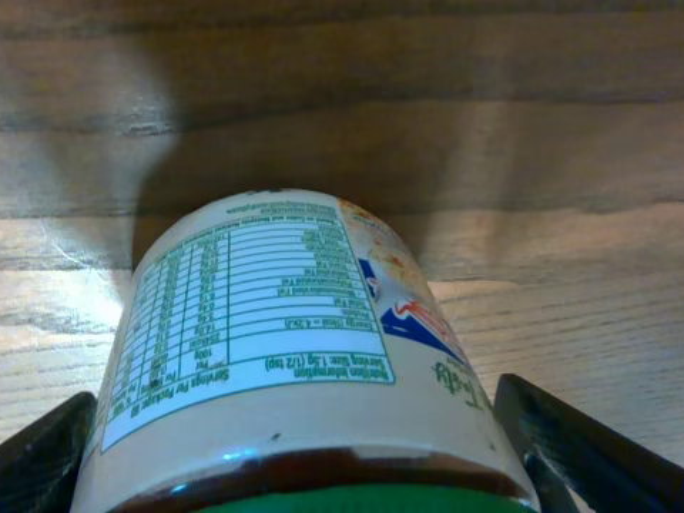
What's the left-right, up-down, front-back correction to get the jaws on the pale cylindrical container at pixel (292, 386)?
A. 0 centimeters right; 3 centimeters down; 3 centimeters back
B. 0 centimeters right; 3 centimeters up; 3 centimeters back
B. 0 centimeters right; 3 centimeters up; 3 centimeters back
